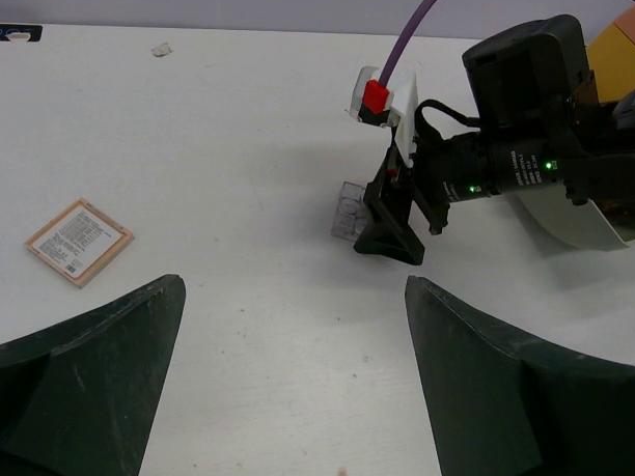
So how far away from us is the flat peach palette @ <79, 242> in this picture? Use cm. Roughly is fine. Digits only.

38

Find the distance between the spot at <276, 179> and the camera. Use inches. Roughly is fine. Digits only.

19

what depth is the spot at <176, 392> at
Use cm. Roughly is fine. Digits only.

34

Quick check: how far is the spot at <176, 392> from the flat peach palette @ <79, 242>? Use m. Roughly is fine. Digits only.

0.17

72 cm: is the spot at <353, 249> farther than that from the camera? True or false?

False.

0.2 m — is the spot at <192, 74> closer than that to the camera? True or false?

False.

